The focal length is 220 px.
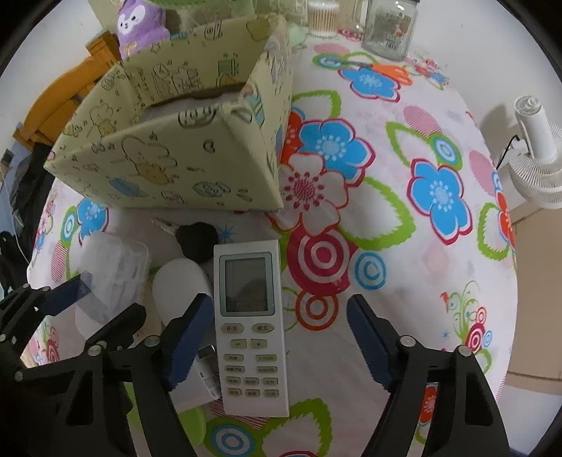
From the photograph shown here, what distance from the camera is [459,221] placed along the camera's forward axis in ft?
0.484

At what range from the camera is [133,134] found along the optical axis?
0.243ft

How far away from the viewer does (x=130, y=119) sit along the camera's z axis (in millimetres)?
181

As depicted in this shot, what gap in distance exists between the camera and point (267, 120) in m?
0.097

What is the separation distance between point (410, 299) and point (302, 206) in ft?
0.360

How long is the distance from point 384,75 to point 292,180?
0.230m

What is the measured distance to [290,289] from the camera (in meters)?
0.148

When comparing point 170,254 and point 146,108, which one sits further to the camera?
point 146,108

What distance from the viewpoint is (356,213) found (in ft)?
0.517

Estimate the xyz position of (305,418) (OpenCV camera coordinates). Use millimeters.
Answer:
(20, 132, 120)

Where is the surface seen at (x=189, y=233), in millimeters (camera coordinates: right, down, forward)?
(-71, -5, 159)

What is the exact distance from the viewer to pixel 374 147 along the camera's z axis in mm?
173

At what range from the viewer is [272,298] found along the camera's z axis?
12.9 cm

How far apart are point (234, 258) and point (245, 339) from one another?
5.3cm

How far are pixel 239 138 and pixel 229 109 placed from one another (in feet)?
0.045

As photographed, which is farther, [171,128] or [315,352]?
[315,352]

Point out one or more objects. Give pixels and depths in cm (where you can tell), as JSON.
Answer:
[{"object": "white remote control", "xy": [251, 323], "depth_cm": 12.6}, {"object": "glass jar", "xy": [388, 27]}]

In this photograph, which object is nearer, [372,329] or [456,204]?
[372,329]
